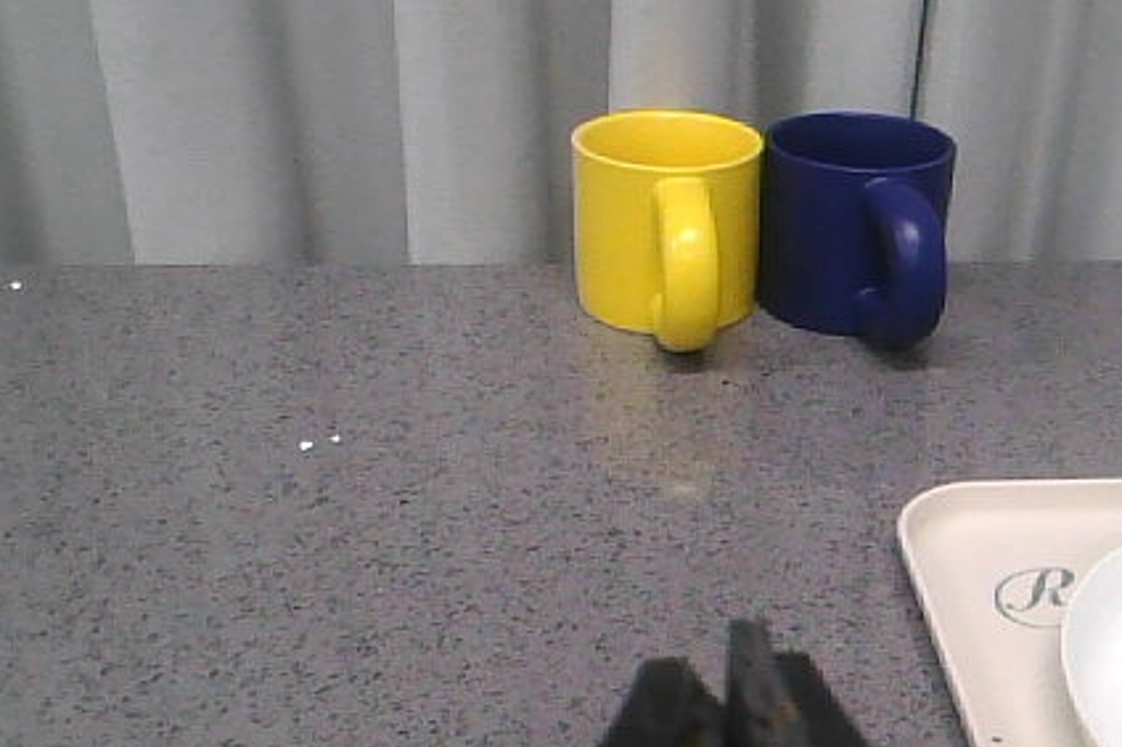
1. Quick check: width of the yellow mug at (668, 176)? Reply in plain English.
Around 8.4 cm across.
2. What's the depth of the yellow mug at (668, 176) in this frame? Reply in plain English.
Somewhere near 55.8 cm.
